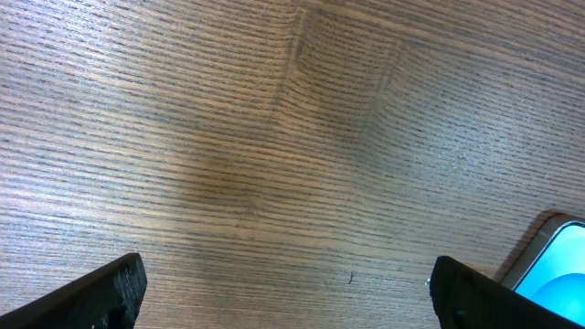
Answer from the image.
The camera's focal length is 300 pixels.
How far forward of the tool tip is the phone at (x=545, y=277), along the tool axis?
The phone at (x=545, y=277): 43 millimeters.
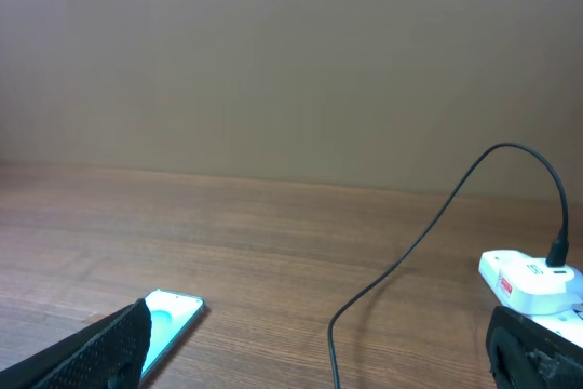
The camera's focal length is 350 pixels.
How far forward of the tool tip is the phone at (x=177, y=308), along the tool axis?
The phone at (x=177, y=308): 195 millimeters.
